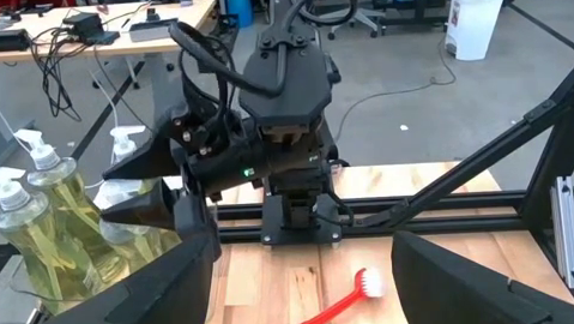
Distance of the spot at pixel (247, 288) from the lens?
558 mm

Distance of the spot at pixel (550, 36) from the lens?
3516 mm

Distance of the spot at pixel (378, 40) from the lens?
3700 mm

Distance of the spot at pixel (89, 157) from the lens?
2371 mm

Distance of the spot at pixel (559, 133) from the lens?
519 mm

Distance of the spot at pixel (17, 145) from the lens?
2514 mm

